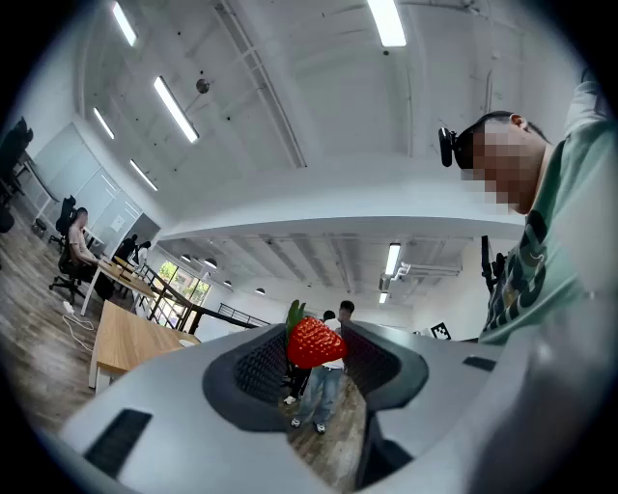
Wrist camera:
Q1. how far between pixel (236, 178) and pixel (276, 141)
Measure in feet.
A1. 5.0 ft.

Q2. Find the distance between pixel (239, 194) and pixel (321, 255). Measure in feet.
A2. 10.4 ft.

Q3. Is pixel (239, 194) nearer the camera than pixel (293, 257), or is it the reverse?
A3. Pixel (239, 194).

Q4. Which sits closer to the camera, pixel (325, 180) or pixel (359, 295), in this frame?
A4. Pixel (325, 180).

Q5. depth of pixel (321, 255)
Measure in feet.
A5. 16.2 ft.

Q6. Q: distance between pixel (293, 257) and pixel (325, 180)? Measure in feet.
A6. 14.7 ft.

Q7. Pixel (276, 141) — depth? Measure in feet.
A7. 6.9 ft.

